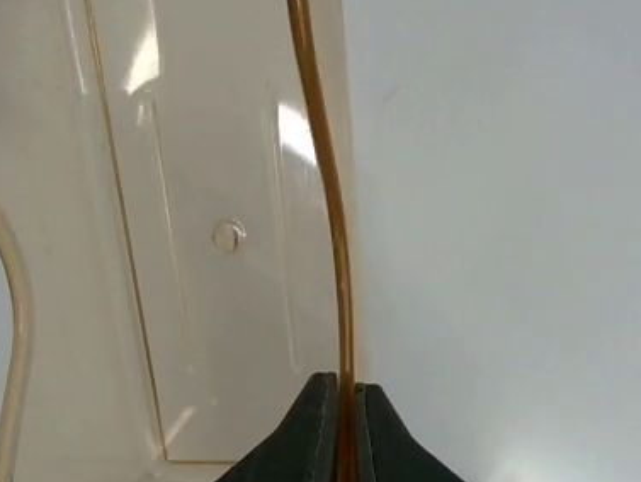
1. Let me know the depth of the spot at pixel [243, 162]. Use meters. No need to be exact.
Its depth is about 0.18 m.
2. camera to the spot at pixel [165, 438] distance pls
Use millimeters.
The camera is 190 mm from the spot at pixel [165, 438].
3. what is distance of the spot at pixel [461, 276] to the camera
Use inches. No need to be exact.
I'd estimate 15 in.
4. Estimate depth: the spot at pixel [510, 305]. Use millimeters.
Looks like 358 mm.
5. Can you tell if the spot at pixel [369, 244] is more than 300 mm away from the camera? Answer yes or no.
Yes
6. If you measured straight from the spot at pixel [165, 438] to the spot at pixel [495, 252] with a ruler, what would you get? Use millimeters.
234 mm or so.
